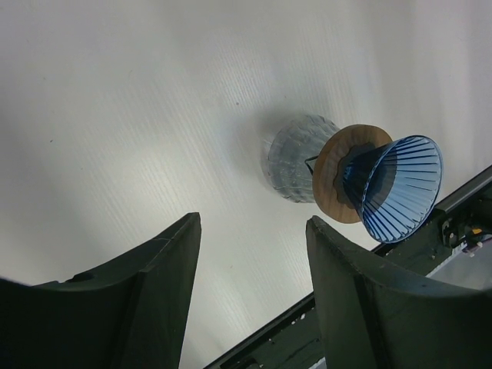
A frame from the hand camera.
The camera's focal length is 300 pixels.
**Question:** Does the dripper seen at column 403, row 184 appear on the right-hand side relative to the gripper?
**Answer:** yes

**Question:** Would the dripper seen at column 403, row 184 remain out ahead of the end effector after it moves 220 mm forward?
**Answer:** no

